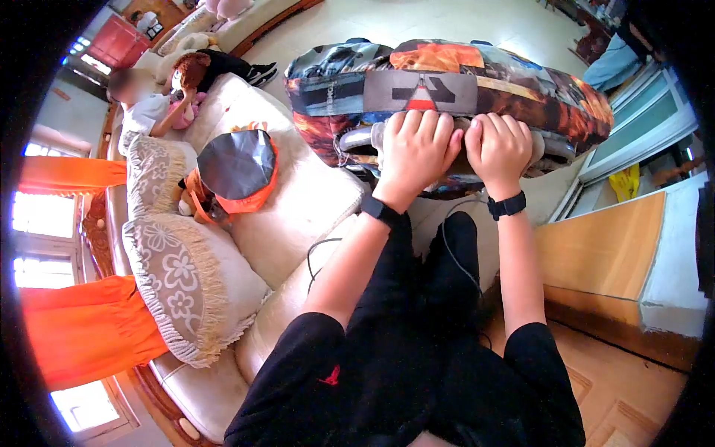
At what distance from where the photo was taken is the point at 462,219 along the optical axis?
0.652 metres

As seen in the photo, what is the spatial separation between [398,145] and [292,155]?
66.1cm

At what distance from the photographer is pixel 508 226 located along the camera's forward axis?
0.922ft

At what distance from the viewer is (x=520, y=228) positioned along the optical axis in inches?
10.50

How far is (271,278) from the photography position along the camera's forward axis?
0.821 m

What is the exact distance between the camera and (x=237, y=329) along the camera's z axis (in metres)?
0.637

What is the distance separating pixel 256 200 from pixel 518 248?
81.2 cm

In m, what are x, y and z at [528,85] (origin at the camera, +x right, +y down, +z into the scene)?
(0.230, -0.218, 0.204)

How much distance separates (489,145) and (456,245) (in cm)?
36.9

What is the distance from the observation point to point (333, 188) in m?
0.780

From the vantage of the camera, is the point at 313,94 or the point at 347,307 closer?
the point at 313,94

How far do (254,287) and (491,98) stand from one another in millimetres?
901

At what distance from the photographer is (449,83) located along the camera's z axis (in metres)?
0.228

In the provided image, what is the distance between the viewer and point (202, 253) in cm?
65.7

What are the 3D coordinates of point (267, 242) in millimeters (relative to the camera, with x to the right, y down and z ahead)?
(-377, 9, 828)

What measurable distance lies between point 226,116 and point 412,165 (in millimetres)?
1188

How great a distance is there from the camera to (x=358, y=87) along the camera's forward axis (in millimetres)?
251

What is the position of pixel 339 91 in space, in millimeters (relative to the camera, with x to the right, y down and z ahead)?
(-34, -196, 255)

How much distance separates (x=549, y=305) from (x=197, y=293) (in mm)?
1047
